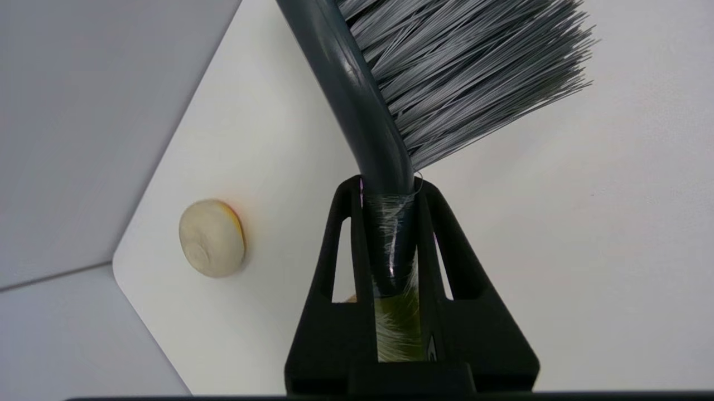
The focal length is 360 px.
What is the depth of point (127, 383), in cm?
35.8
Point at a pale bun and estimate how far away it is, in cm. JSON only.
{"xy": [212, 238], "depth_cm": 29.8}
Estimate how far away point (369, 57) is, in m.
0.10
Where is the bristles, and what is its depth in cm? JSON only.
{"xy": [462, 72], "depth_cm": 10.6}
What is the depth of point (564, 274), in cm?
21.1
